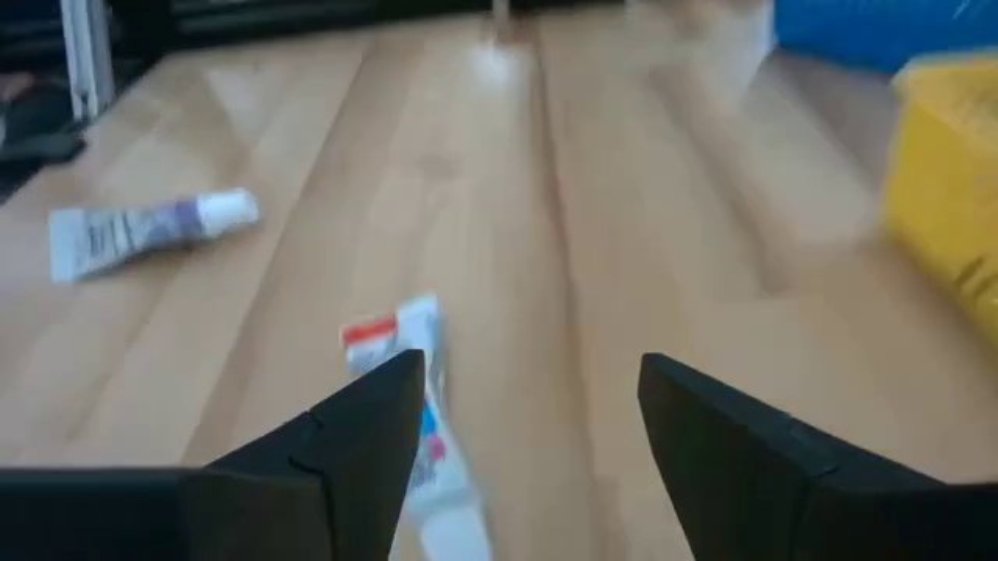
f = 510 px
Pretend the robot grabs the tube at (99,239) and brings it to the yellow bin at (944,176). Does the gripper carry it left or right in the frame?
right

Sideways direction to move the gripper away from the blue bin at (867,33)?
left

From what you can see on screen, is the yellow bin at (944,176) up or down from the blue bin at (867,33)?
down

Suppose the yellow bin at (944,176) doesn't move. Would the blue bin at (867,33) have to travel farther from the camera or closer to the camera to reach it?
closer

